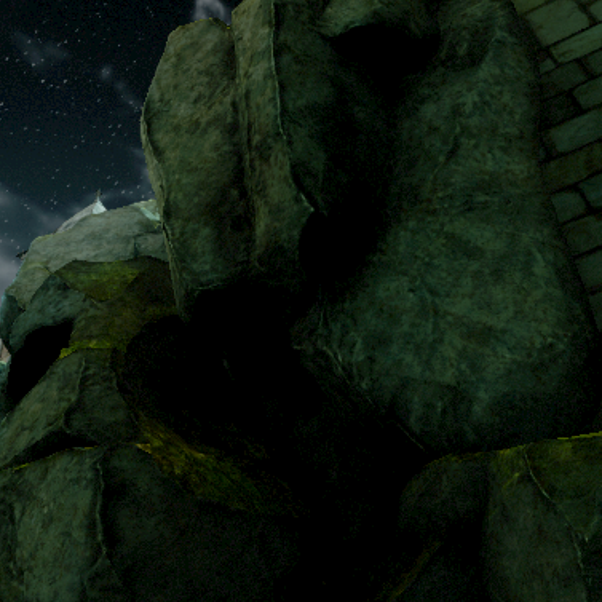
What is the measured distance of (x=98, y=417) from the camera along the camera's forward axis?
6.00 metres

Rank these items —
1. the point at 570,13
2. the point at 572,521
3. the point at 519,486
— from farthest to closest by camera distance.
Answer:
the point at 570,13 > the point at 519,486 > the point at 572,521

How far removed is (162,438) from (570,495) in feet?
14.6

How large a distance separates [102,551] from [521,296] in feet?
14.7

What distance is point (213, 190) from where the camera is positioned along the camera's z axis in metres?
6.62

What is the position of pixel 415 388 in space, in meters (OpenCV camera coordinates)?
(1.10, 0.83, 4.81)

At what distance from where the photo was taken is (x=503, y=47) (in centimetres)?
656

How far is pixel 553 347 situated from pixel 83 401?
201 inches

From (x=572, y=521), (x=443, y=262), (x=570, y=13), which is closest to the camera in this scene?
(x=572, y=521)

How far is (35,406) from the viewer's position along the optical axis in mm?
6342

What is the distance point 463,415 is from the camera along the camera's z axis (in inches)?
180

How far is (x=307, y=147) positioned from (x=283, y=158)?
31 centimetres

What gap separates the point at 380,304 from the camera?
538 cm

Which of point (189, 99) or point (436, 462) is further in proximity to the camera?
point (189, 99)

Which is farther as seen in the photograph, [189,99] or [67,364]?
[189,99]

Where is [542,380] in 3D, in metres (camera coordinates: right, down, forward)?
(2.20, 0.73, 4.51)

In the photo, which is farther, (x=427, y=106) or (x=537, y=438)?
(x=427, y=106)

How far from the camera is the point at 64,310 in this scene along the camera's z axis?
8.11 meters

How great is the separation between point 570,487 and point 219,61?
749cm

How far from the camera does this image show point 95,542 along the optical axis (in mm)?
4646

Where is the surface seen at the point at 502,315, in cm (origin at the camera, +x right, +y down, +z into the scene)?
(199, 14, 489)

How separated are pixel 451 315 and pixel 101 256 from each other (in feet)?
35.7

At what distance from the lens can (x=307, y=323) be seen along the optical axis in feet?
18.7
